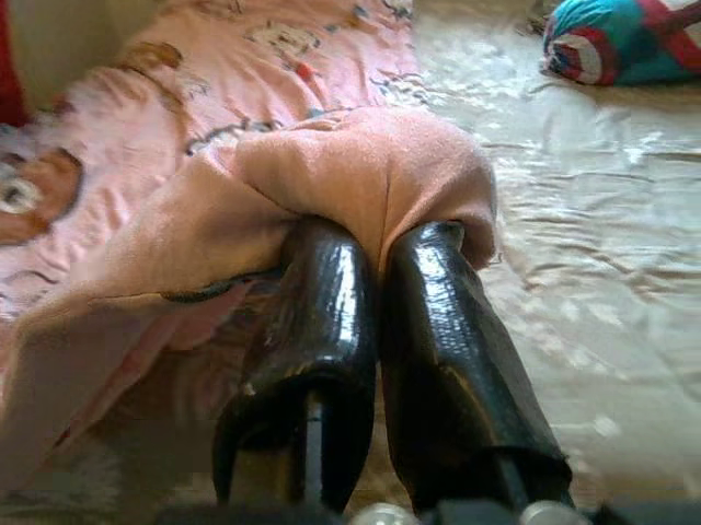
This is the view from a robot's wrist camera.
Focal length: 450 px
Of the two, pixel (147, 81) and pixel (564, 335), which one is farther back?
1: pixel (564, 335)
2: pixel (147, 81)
2

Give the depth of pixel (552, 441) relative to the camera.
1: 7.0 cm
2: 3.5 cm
1

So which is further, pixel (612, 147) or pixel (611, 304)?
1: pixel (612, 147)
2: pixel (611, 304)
1

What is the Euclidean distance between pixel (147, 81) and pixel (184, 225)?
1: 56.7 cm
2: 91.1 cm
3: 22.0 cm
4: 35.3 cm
2

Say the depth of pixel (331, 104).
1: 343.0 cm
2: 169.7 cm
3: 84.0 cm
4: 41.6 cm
3

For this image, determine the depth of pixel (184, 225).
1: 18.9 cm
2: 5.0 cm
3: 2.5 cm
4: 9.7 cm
4

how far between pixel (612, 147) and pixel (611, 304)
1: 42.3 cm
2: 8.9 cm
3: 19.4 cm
1

